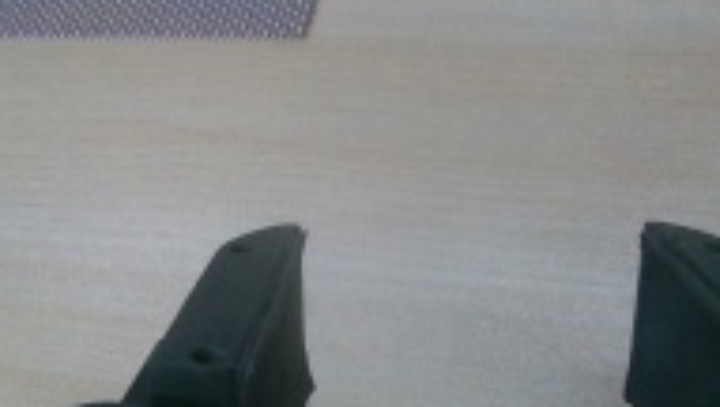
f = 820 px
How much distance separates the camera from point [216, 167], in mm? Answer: About 171 mm.
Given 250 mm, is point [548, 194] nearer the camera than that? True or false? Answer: True.
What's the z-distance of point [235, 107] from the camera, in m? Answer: About 0.176 m.
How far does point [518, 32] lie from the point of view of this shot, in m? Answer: About 0.165 m.
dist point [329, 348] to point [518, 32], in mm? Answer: About 74 mm.
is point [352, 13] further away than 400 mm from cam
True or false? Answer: False.
